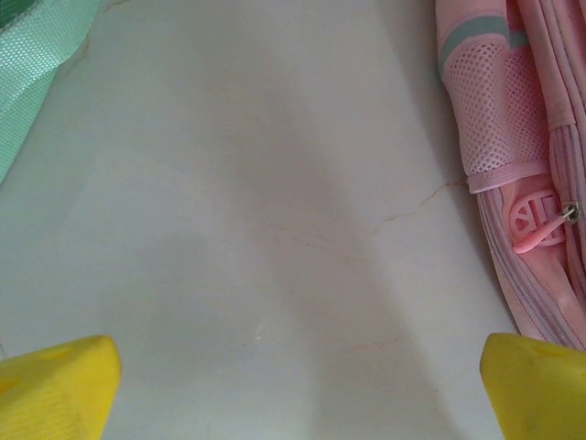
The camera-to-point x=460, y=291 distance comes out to 22.9 centimetres.
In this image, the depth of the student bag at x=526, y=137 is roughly 22.2 centimetres.
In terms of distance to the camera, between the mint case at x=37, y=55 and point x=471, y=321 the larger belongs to point x=471, y=321.
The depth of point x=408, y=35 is 23.6 centimetres.
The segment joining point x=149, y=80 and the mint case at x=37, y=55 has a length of 5.6 centimetres.
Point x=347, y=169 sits 21.3 centimetres from the camera.
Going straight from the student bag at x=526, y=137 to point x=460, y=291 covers 10.5 centimetres.
